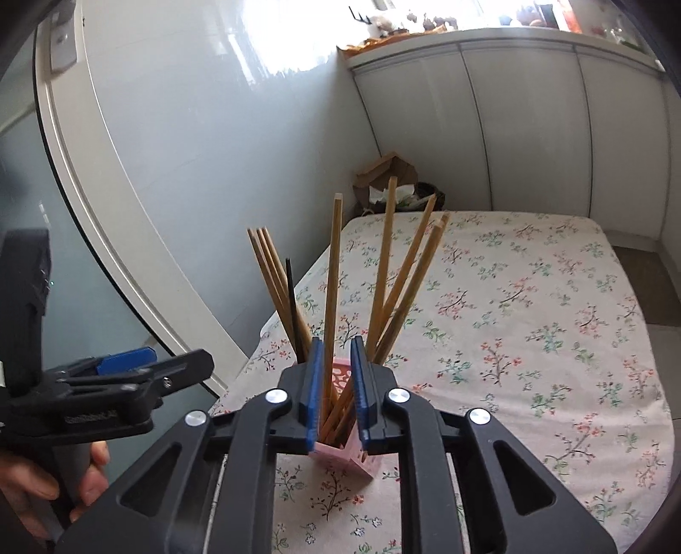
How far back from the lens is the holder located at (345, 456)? The camera sees the holder located at (345, 456) at a depth of 139 mm.
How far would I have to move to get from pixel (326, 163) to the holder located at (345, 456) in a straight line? Pixel (326, 163) and the holder located at (345, 456) sit about 706 mm from each other.
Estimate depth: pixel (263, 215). Pixel (263, 215) lies at roughly 542 mm from the camera.
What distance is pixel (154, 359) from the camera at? The depth of pixel (154, 359) is 189 mm.
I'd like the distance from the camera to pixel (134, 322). The estimated depth of pixel (134, 322) from the camera is 259 mm.
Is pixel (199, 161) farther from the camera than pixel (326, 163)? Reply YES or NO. NO.
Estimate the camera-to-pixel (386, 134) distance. From the viewpoint of this photo, pixel (386, 134) is 849 mm away.
